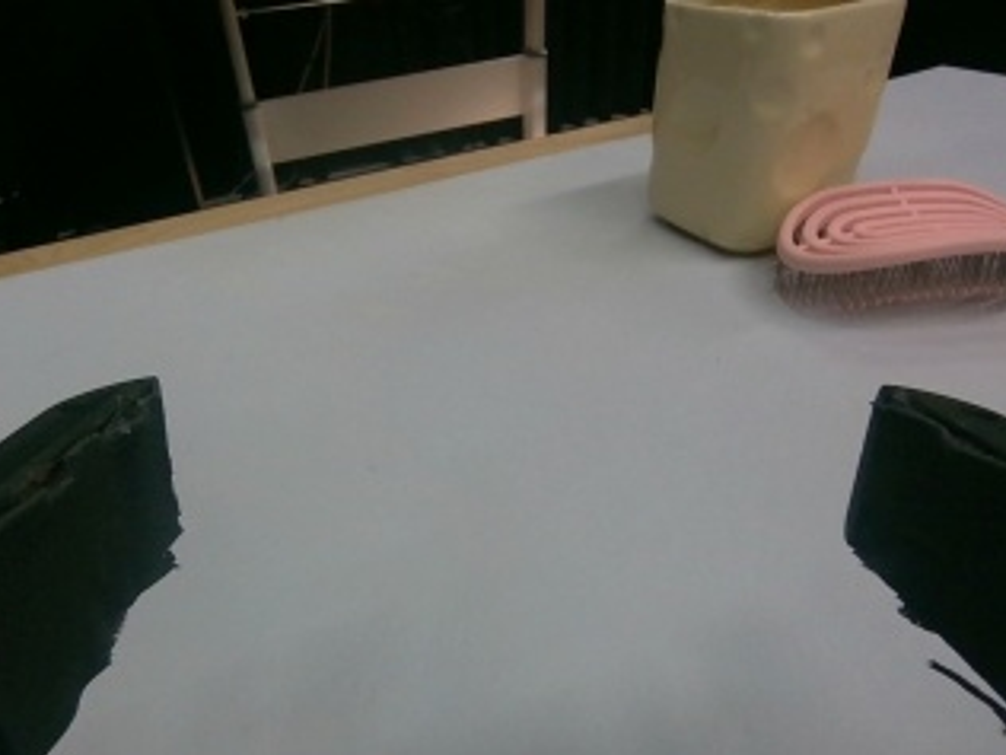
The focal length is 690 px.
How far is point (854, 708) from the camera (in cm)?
16.1
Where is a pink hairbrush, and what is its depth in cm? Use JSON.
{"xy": [915, 240], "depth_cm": 28.1}
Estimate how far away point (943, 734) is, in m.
0.156
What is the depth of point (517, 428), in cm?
25.2
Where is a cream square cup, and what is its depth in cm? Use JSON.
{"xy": [772, 65], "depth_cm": 29.0}
